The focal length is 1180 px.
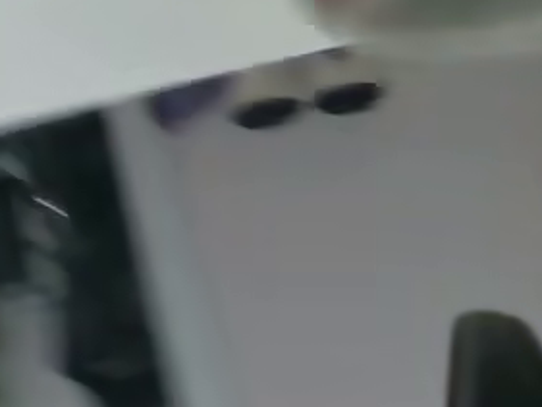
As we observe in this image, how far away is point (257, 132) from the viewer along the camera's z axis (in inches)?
59.55

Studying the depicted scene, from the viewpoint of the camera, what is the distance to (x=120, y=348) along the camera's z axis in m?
2.979

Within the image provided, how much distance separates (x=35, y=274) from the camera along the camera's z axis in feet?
9.635

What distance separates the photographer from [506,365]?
0.364 ft

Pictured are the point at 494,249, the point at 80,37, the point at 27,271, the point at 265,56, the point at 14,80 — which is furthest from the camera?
the point at 27,271

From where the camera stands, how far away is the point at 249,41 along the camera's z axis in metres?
0.592

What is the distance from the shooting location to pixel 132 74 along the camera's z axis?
0.619 metres

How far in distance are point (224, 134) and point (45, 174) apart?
1478mm

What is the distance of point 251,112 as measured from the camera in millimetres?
1454

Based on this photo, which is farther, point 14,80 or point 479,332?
point 14,80

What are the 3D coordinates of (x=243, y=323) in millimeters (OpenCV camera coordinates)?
(-35, 153, 1523)

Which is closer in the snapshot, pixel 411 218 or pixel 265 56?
pixel 265 56

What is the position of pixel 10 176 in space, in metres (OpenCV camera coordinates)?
(-0.650, -0.068, 2.952)

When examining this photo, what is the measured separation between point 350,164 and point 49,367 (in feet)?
5.844

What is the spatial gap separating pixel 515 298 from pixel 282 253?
294 mm

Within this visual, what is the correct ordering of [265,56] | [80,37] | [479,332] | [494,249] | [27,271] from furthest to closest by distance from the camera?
1. [27,271]
2. [494,249]
3. [265,56]
4. [80,37]
5. [479,332]

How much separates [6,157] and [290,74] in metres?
1.682

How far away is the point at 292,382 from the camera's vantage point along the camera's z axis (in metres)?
1.506

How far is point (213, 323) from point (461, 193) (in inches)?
14.24

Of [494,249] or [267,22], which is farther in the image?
[494,249]

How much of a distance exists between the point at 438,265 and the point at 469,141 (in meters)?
0.156

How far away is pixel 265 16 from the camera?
21.14 inches

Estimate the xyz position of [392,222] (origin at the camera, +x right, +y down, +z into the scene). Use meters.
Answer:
(0.150, 0.024, 1.466)
